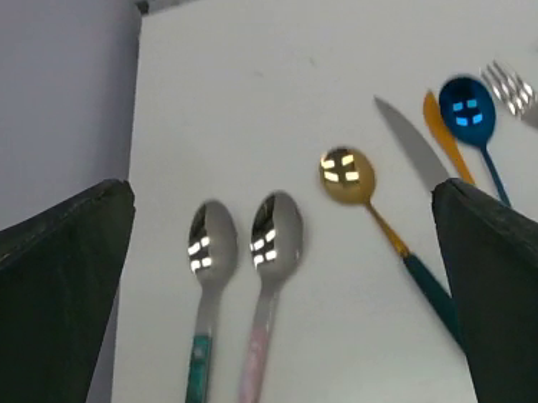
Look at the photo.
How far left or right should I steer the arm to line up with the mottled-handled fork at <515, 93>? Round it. 0.17m right
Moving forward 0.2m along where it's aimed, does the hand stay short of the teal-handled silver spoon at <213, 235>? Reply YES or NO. NO
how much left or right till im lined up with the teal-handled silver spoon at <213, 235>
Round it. 0.06m left
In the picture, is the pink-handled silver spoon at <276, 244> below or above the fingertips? below
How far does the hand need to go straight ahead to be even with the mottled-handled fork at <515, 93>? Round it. 0.21m
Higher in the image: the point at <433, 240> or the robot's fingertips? the robot's fingertips
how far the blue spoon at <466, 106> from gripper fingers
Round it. 0.30m
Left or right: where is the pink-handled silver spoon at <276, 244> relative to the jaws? left
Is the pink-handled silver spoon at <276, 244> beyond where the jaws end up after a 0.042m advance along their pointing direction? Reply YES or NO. YES
